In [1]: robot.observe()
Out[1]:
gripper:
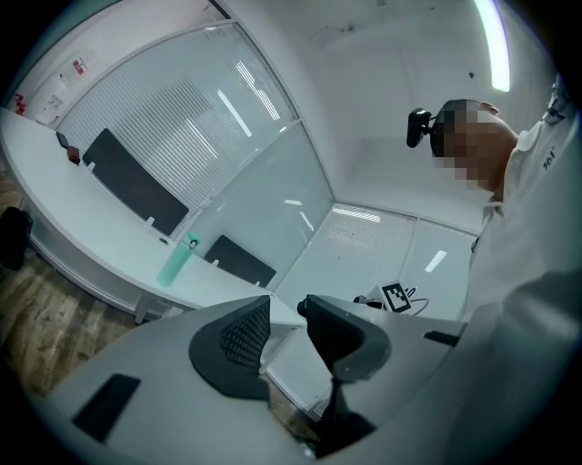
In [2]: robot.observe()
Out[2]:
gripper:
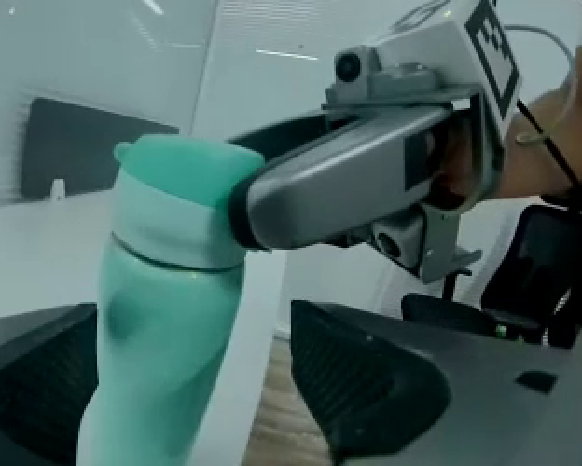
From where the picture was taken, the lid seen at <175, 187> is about 0.08m away.
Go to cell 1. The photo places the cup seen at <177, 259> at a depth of 0.41m.
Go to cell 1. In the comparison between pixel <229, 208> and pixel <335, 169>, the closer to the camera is pixel <229, 208>.
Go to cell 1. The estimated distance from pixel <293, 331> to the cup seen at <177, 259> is 1.31m.
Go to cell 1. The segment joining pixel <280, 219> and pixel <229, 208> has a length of 0.57m.
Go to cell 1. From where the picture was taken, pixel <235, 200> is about 1.07m away.
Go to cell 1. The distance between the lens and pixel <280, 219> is 1.45m.
